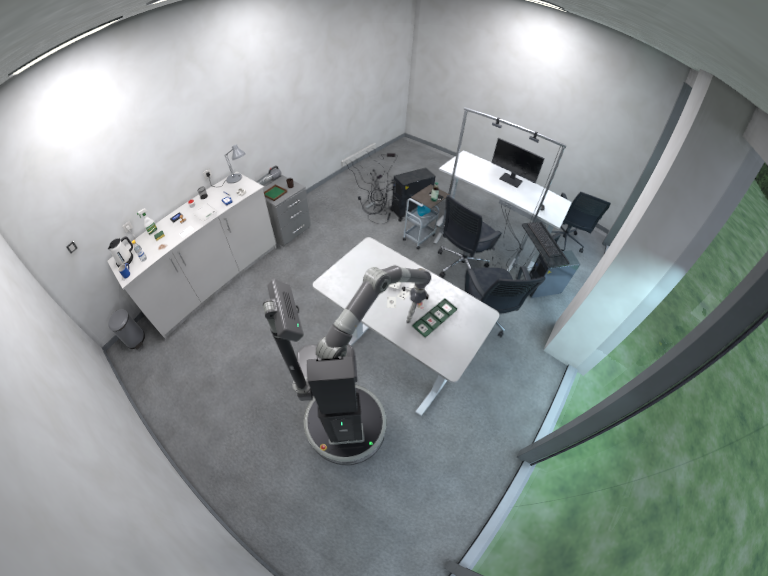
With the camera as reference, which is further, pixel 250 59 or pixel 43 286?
pixel 250 59

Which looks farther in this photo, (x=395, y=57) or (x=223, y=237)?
(x=395, y=57)

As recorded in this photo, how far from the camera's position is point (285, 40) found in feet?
8.681

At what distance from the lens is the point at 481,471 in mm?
2278

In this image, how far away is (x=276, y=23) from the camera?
243.5 cm

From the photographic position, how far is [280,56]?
273.2 cm

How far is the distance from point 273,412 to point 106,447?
1.395 m

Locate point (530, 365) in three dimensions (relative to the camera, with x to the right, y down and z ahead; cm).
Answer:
(135.6, 71.7, 286.8)

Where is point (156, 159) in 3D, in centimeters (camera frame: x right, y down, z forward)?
(-198.2, -111.9, 232.7)

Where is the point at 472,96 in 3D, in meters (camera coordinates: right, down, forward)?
(1.278, -2.766, 4.221)

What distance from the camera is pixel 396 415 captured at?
100.88 inches

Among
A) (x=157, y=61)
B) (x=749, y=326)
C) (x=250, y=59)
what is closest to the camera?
(x=749, y=326)

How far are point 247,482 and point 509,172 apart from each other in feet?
13.091

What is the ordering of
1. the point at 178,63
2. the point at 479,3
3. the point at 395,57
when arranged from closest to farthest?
the point at 178,63 < the point at 479,3 < the point at 395,57

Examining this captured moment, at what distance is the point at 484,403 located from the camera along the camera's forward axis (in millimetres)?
2640

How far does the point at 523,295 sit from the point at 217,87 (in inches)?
127.48

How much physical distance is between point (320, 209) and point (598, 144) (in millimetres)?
3738

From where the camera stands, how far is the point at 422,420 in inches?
100.08

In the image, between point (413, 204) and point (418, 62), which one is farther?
point (418, 62)

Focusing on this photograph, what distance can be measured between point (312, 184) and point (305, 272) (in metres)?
1.490

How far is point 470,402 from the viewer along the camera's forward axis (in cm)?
264.5

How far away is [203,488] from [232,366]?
1.110 metres

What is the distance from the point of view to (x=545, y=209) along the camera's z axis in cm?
312.9
